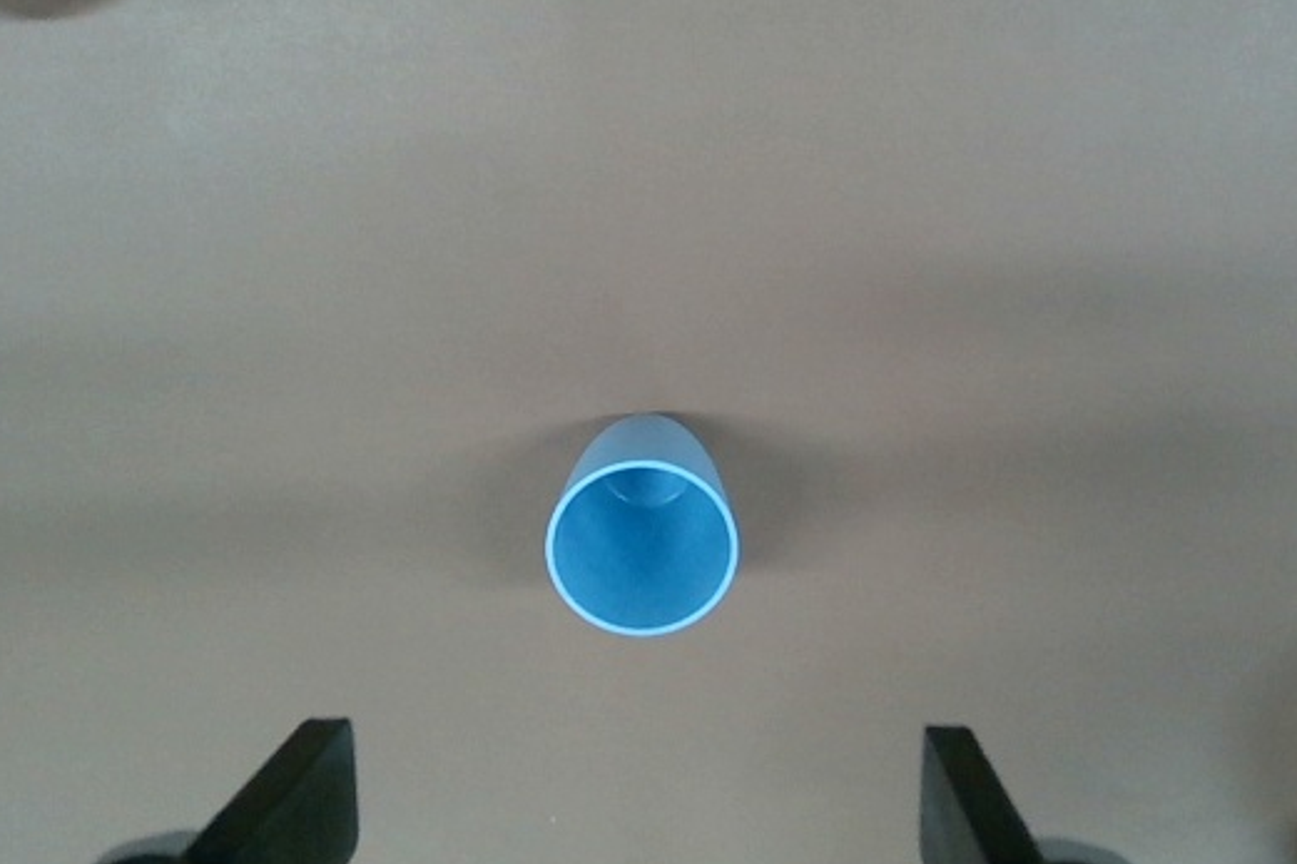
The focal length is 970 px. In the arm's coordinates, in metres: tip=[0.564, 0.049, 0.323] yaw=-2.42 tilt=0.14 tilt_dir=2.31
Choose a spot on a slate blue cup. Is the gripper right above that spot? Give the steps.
Slate blue cup: at (646, 534)
Spot straight below the gripper: (680, 349)
Gap right in the picture ≈ -0.018 m
Gap up in the picture ≈ -0.088 m
Picture right, in the arm's axes = (cos(yaw), sin(yaw)) = (cos(-2.42), sin(-2.42)) = (-0.751, -0.661)
Picture up, in the arm's axes = (-sin(yaw), cos(yaw)) = (0.661, -0.751)
Move = gap right × picture right + gap up × picture up = -0.018 × (-0.751, -0.661) + (-0.088) × (0.661, -0.751) = (-0.045, 0.078) m
Target = tip + move = (0.564, 0.049) + (-0.045, 0.078) = (0.519, 0.127) m
Length of the move = √((-0.045)² + 0.078²) = 0.090 m
Lined up (within 0.02 m)? 0.090 ≥ 0.02, so no
